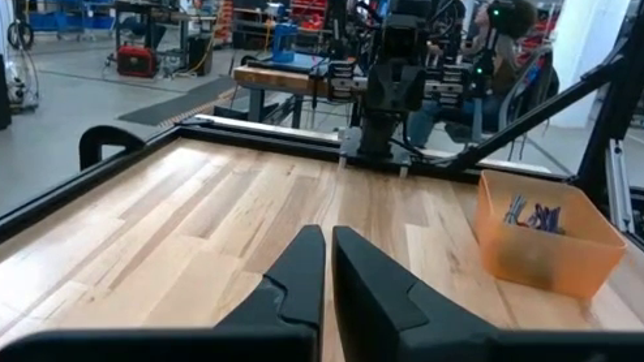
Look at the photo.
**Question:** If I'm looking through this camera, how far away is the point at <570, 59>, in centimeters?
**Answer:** 406.3 cm.

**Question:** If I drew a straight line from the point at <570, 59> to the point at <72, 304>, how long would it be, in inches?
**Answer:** 184.0 in.

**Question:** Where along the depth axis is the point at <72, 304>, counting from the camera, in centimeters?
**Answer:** 35.4 cm.

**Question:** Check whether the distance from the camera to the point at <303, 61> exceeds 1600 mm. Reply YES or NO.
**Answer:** YES.

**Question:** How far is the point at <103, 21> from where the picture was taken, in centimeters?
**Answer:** 525.7 cm.

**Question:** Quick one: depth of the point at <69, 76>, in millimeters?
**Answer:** 4987 mm.

